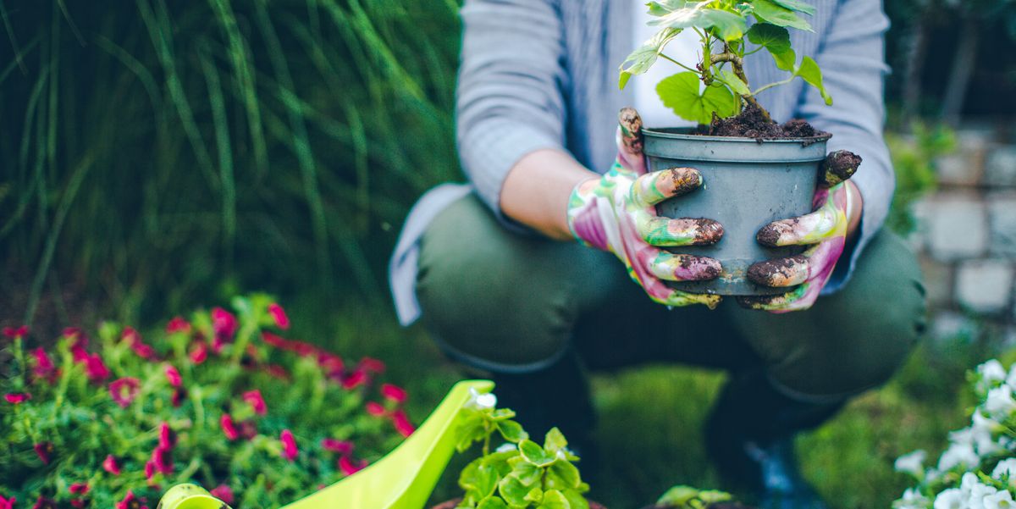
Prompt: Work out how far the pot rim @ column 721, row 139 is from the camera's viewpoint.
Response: 73.8 centimetres

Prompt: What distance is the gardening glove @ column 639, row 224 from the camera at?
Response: 78.8 centimetres

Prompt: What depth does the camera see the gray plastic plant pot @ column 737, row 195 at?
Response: 76.3 centimetres

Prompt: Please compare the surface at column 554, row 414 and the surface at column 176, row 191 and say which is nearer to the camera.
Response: the surface at column 554, row 414

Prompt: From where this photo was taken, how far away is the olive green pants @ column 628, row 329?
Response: 108.4 centimetres

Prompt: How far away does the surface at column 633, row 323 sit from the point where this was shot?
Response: 107.7 centimetres

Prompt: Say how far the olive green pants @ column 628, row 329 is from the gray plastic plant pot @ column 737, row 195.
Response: 34.6 centimetres

